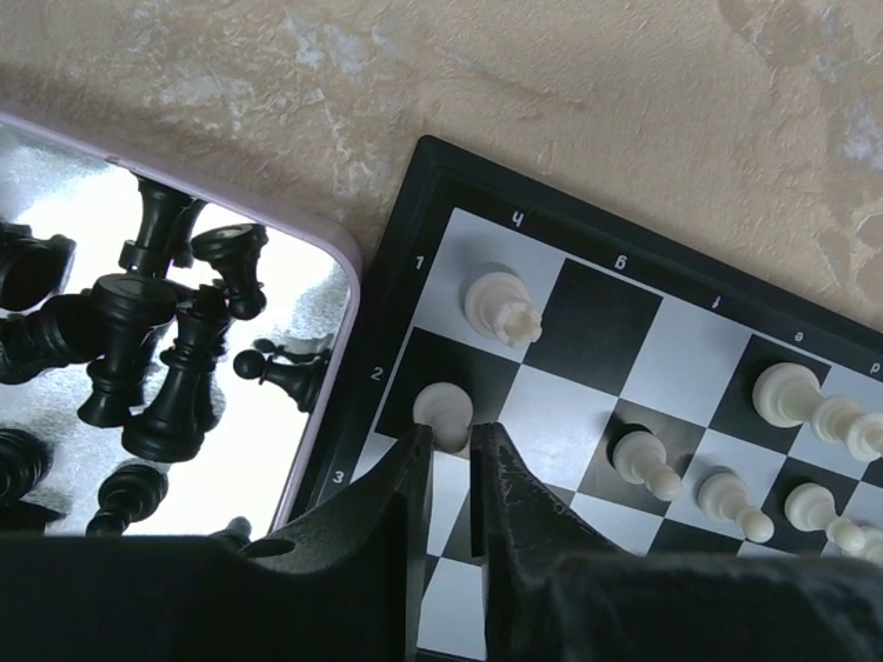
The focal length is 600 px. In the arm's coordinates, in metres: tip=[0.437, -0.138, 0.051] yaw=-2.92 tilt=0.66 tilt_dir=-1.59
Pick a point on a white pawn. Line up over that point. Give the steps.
White pawn: pixel (442, 407)
Where the gripper would land: (454, 422)
Offset right in the image ~ -0.003 m
Offset up in the image ~ 0.003 m
Image right, in the arm's axes = (cos(yaw), sin(yaw)) = (cos(-2.92), sin(-2.92)) = (-0.976, -0.220)
Image up, in the arm's axes = (-sin(yaw), cos(yaw)) = (0.220, -0.976)
Move = offset right * image right + offset up * image up = -0.003 * (-0.976, -0.220) + 0.003 * (0.220, -0.976) = (0.004, -0.002) m
Goal = tip + move = (0.437, -0.138) + (0.004, -0.002) = (0.441, -0.140) m
Distance to move = sqrt(0.004**2 + (-0.002)**2) = 0.004 m
Lined up before the move (within 0.02 m)? 0.004 < 0.02, so yes
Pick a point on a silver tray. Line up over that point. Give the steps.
Silver tray: pixel (291, 283)
Where the gripper would land: (454, 422)
Offset right in the image ~ -0.042 m
Offset up in the image ~ 0.036 m
Image right, in the arm's axes = (cos(yaw), sin(yaw)) = (cos(-2.92), sin(-2.92)) = (-0.976, -0.220)
Image up, in the arm's axes = (-sin(yaw), cos(yaw)) = (0.220, -0.976)
Move = offset right * image right + offset up * image up = -0.042 * (-0.976, -0.220) + 0.036 * (0.220, -0.976) = (0.049, -0.026) m
Goal = tip + move = (0.437, -0.138) + (0.049, -0.026) = (0.486, -0.164) m
Distance to move = sqrt(0.049**2 + (-0.026)**2) = 0.055 m
Lined up before the move (within 0.02 m)? 0.055 >= 0.02, so no
